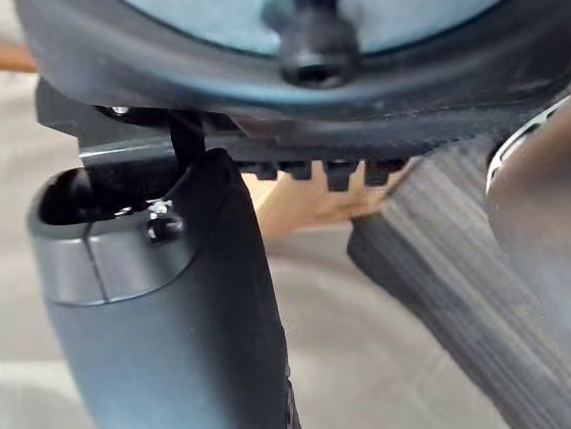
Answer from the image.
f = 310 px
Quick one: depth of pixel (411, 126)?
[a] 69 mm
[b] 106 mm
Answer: a
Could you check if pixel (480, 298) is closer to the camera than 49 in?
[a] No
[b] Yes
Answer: b
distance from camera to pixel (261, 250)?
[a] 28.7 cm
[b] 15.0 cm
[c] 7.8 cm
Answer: c
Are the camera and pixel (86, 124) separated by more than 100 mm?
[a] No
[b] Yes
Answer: a
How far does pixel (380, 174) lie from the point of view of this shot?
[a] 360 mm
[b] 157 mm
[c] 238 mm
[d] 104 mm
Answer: d
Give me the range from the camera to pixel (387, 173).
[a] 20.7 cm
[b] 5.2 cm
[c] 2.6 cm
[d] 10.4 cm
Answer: d
